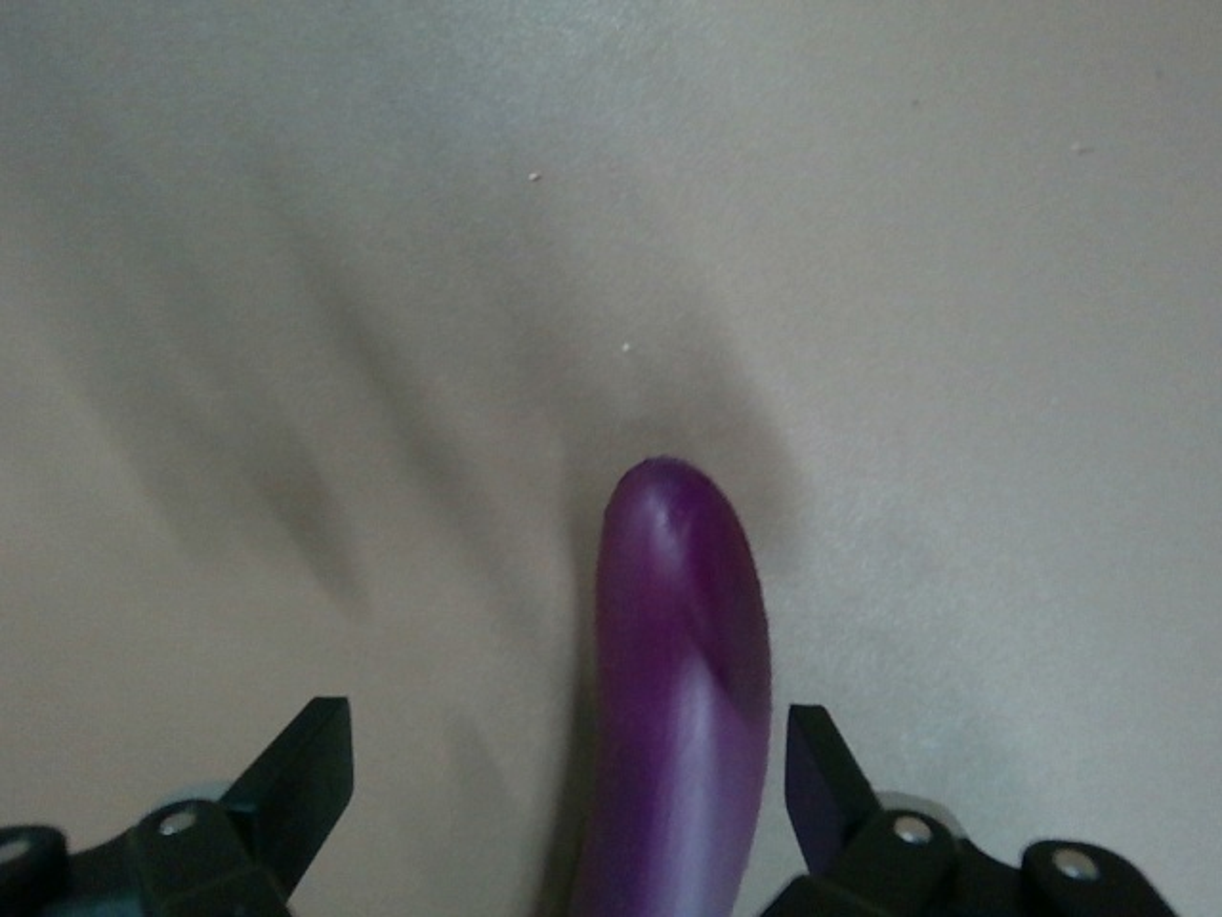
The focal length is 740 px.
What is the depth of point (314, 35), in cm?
16.2
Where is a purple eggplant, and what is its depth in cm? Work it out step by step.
Position in the image: (680, 629)
Opposite edges: (598, 685), (771, 699)
Size in the image = √((771 - 598)² + (699 - 685)²) = 174 px
Real size ≈ 3.8 cm
Distance = focal length × real size / size in the image = 740 × 3.8 / 174 = 16.2 cm
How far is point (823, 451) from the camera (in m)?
0.176
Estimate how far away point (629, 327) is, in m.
0.172
